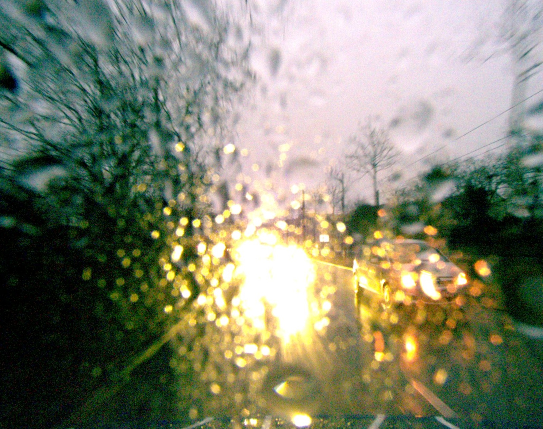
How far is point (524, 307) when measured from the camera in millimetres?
6928

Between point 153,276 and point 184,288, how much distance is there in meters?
1.13

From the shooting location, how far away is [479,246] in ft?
129

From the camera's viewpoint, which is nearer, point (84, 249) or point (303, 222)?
point (84, 249)

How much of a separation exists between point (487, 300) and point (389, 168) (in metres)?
11.7

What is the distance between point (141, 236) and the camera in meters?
16.4

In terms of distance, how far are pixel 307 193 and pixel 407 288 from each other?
36.0m

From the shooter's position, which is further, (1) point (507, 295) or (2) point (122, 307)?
(1) point (507, 295)

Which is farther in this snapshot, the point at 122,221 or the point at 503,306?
the point at 122,221

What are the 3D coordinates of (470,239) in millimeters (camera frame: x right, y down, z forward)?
(25540, 3317, 42799)

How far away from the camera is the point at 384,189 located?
3963cm

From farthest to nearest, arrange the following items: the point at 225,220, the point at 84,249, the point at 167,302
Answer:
the point at 225,220 > the point at 84,249 > the point at 167,302

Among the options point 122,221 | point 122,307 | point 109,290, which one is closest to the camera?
point 122,307

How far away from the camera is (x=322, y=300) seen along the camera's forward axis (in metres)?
9.59

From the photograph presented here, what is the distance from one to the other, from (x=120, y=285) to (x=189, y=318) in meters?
2.55

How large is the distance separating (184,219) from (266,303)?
12541mm

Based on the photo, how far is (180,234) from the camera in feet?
84.5

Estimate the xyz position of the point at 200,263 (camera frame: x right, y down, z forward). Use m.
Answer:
(-4.22, 2.87, 19.30)

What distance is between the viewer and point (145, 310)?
6880 millimetres

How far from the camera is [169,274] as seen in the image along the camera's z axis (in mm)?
12475

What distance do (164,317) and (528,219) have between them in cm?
4401

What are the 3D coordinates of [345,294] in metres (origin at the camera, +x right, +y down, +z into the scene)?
(2.33, 2.55, 10.43)

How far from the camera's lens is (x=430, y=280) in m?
7.56
